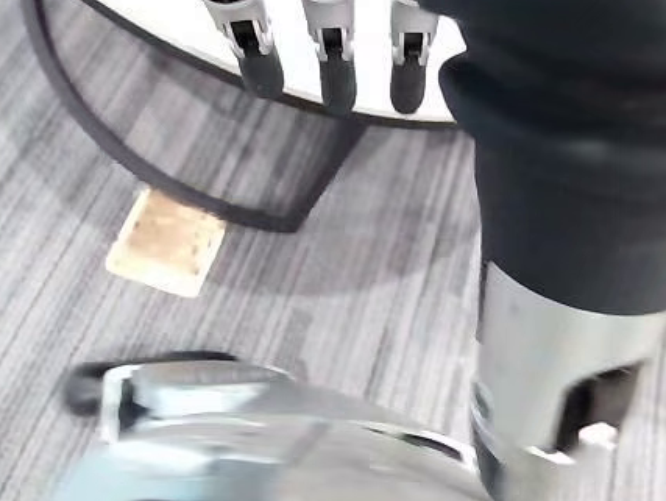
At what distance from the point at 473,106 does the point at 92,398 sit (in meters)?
0.617

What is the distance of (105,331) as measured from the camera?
1.945 feet

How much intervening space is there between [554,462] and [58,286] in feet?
2.005

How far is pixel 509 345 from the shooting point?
8.9cm

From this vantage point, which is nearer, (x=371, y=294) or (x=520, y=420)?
(x=520, y=420)

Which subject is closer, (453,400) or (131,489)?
(131,489)

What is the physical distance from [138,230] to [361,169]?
30.4cm

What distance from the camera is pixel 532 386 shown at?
0.091 meters

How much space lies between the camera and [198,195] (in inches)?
24.90

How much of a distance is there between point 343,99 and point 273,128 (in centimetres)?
49.7

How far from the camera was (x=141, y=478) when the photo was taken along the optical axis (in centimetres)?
24.0

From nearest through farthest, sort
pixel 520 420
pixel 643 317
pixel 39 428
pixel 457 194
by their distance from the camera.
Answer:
pixel 643 317
pixel 520 420
pixel 39 428
pixel 457 194

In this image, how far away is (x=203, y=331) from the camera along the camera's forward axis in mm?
609

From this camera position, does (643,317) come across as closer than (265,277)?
Yes

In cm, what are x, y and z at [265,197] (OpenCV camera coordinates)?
(-8.9, -7.3, 65.0)

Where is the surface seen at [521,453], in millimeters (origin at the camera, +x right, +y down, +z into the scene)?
(44, 47, 108)

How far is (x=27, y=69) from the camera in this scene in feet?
2.067

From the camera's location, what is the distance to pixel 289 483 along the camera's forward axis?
0.693 feet

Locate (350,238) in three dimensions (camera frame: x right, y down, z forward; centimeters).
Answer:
(2.5, -1.8, 66.3)

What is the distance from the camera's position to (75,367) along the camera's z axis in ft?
1.906

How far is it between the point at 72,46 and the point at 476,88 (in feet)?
2.375

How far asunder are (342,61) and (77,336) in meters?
0.537

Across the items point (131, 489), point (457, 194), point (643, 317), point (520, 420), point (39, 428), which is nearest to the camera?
point (643, 317)
